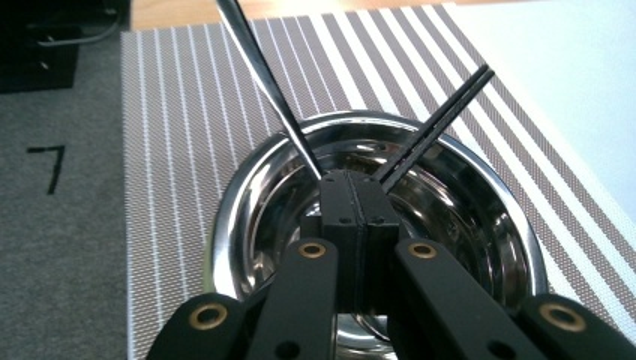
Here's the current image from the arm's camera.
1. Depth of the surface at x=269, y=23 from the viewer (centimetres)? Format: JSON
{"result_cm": 27.8}
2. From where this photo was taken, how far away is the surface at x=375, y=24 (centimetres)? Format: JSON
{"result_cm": 29.1}
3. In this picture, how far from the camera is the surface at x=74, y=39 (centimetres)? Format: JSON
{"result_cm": 112.9}
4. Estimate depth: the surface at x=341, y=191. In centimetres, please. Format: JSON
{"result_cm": 9.6}
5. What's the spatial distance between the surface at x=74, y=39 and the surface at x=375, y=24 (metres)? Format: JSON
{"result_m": 1.283}
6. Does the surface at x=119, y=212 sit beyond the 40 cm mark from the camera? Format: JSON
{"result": true}
